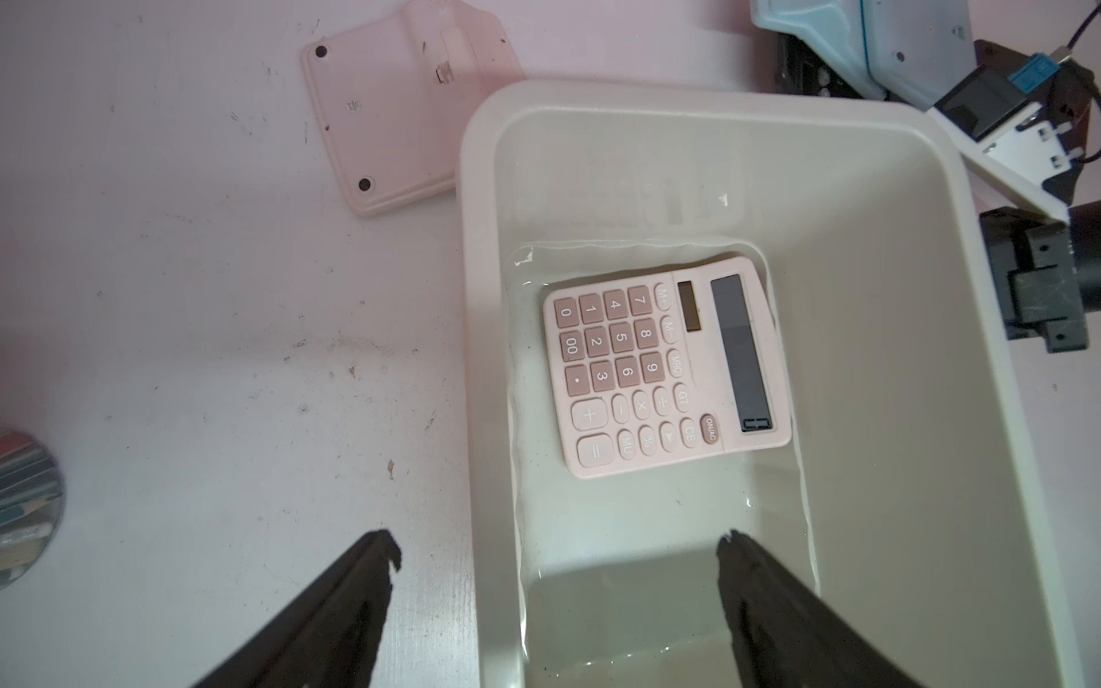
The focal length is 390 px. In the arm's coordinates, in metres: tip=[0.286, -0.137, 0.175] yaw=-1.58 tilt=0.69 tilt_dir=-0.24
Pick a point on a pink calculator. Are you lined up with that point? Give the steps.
Pink calculator: at (662, 368)
Going straight down, the gripper lands at: (507, 472)
Gap right in the image ≈ 0.096 m
Gap up in the image ≈ 0.062 m
Image right, in the arm's axes = (cos(yaw), sin(yaw)) = (cos(-1.58), sin(-1.58)) = (-0.009, -1.000)
Image up, in the arm's axes = (-sin(yaw), cos(yaw)) = (1.000, -0.009)
Move = gap right × image right + gap up × image up = 0.096 × (-0.009, -1.000) + 0.062 × (1.000, -0.009) = (0.061, -0.097) m
Goal = tip + move = (0.286, -0.137) + (0.061, -0.097) = (0.347, -0.234) m
Distance to move = √(0.061² + (-0.097)²) = 0.115 m
Lined up (within 0.02 m)? 0.115 ≥ 0.02, so no
